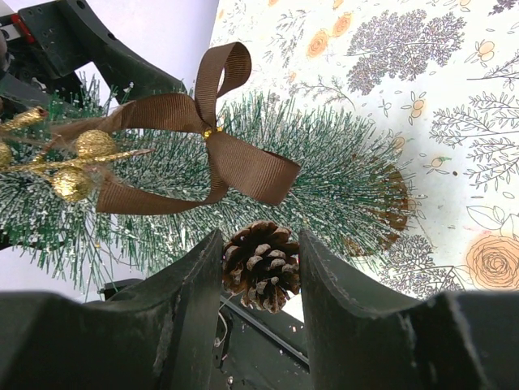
Input: Should a centred tool travel towards or away from the right side of the frame to grab the gold sprig?
Output: away from
Input: Is the brown pine cone's center x pixel coordinate less than the gold sprig's?
Output: no
